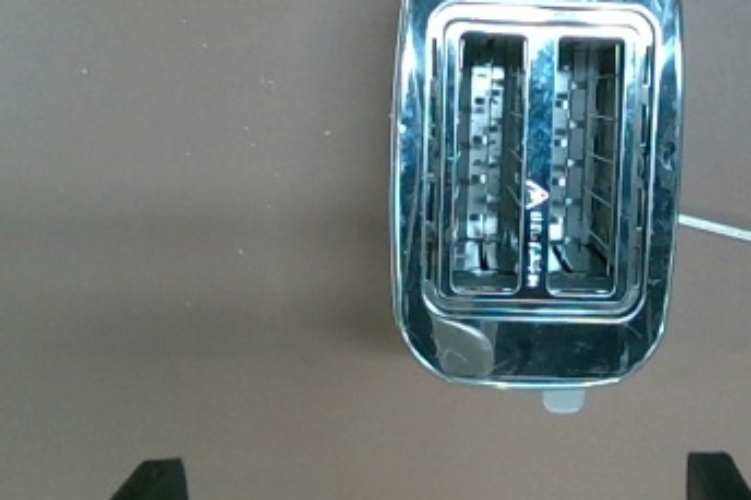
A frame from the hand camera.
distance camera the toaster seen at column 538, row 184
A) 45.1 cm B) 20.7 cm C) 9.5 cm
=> A) 45.1 cm
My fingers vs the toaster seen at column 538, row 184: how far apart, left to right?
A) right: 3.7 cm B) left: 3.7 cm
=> A) right: 3.7 cm
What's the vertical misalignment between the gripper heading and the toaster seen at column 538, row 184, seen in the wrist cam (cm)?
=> up: 1.5 cm
